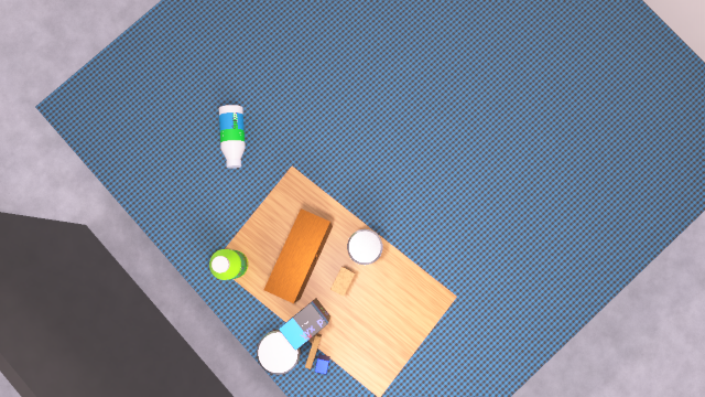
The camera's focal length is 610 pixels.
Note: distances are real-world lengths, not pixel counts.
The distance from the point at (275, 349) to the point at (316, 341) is 83 millimetres.
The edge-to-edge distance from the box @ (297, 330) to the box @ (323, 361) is 43 millimetres.
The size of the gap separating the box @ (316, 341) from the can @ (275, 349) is 16 millimetres.
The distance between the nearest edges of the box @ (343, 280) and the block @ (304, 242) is 49 millimetres.
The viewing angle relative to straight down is 6°.
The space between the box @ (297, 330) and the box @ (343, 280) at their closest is 37 millimetres.
